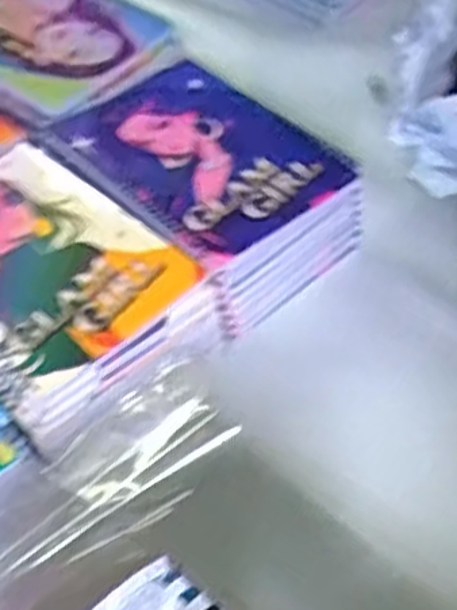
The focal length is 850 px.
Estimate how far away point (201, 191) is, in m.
0.626
